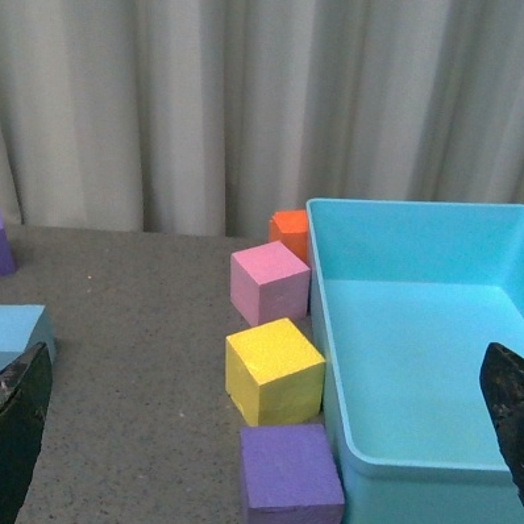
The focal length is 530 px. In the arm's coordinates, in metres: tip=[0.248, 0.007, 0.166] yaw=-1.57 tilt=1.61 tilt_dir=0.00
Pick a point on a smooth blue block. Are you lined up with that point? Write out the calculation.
Smooth blue block: pixel (3, 331)
Where the gripper would land if lowered straight down: below the picture
Gap right in the picture: about -0.189 m
Gap up in the picture: about 0.271 m
Picture right, in the arm's axes = (cos(yaw), sin(yaw)) = (cos(-1.57), sin(-1.57)) = (0.001, -1.000)
Picture up, in the arm's axes = (-sin(yaw), cos(yaw)) = (1.000, 0.001)
Move = gap right * picture right + gap up * picture up = -0.189 * (0.001, -1.000) + 0.271 * (1.000, 0.001) = (0.271, 0.189) m
New position = tip + move = (0.248, 0.007) + (0.271, 0.189) = (0.519, 0.196) m
Length of the move = sqrt(0.271^2 + 0.189^2) = 0.330 m
Lined up (within 0.02 m)? 0.330 >= 0.02, so no
